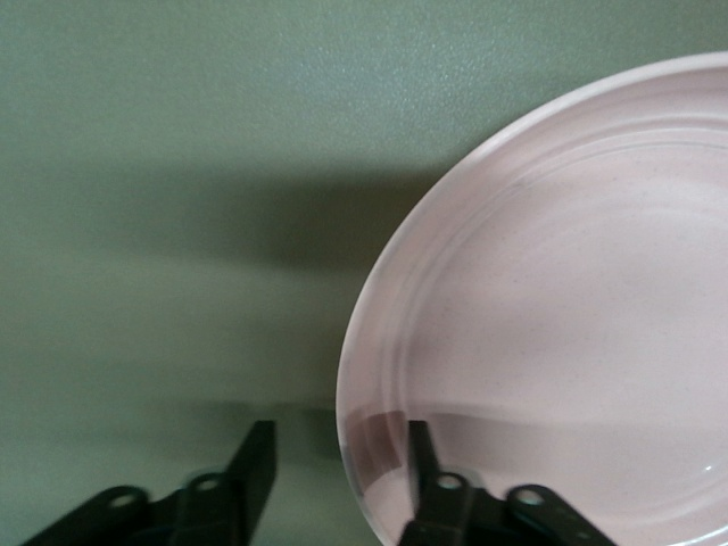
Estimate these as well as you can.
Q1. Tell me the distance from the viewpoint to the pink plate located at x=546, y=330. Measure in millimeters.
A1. 144 millimeters

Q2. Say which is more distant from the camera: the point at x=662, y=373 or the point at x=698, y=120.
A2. The point at x=662, y=373

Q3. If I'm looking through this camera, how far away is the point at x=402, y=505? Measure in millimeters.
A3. 152 millimeters

